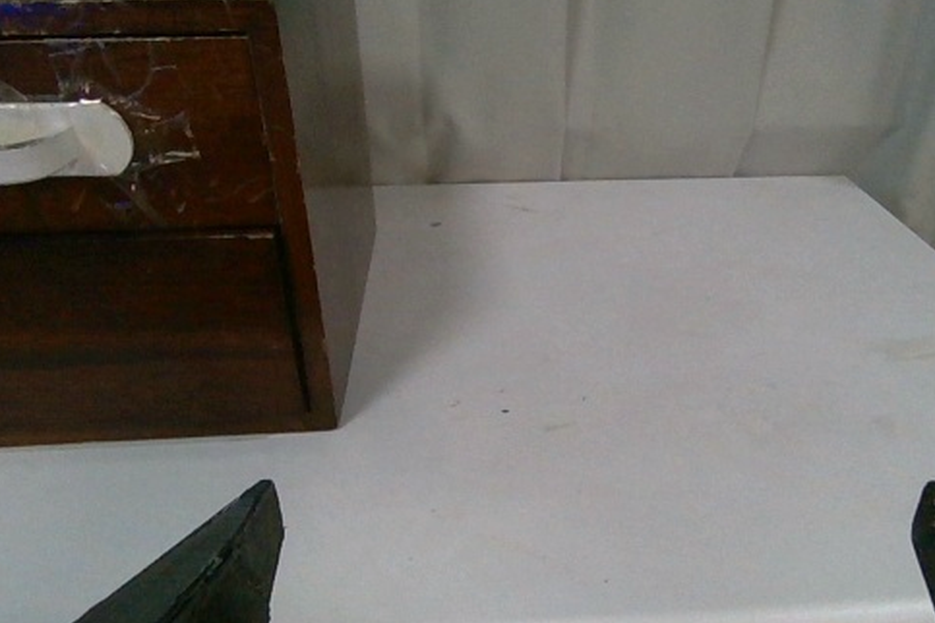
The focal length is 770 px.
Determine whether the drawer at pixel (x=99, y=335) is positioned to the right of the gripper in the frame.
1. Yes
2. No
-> 2
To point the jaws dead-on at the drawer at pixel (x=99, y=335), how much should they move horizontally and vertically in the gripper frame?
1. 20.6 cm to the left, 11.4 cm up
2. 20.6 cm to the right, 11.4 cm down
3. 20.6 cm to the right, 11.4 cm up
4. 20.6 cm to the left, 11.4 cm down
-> 4
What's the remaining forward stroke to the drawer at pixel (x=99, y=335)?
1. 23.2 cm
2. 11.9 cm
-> 1
